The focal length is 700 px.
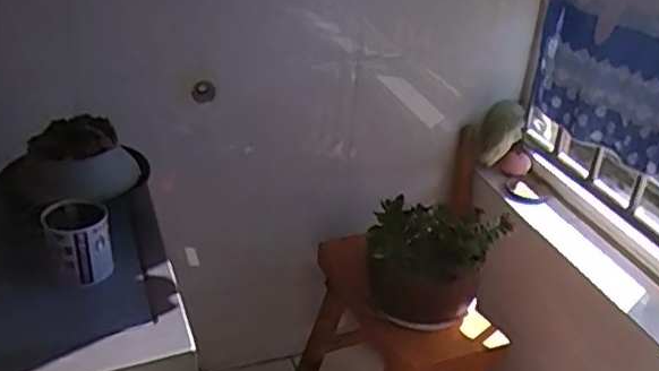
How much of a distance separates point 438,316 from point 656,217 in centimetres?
47.2

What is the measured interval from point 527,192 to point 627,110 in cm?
43.0

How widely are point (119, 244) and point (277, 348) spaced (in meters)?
1.16

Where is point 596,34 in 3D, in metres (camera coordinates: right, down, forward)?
(0.512, -0.290, 1.333)

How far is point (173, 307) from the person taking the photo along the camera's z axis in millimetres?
850

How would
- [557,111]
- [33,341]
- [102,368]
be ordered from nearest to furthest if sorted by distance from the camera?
[102,368] → [33,341] → [557,111]

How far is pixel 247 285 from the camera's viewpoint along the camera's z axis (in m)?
1.87

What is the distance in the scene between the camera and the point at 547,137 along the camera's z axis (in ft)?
5.40

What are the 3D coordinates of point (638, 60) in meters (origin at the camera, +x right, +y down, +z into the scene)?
(0.563, -0.228, 1.263)

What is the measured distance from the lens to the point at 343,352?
181.1 cm

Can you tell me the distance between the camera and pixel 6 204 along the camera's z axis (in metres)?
0.96

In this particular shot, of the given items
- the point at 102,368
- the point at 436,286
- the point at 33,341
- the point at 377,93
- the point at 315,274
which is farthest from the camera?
the point at 315,274

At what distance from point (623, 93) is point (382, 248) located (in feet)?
1.78

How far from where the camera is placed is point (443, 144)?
1.97 metres

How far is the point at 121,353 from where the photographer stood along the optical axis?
0.79 meters

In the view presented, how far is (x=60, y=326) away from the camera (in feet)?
2.82

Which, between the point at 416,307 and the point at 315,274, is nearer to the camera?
the point at 416,307

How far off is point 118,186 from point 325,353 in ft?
3.24

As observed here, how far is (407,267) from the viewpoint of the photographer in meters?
1.37

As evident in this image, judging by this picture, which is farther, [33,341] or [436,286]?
[436,286]

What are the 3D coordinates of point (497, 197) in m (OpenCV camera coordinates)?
(0.419, 0.030, 1.731)

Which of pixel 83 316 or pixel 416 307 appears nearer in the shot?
pixel 83 316

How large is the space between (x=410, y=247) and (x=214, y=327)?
2.411 feet
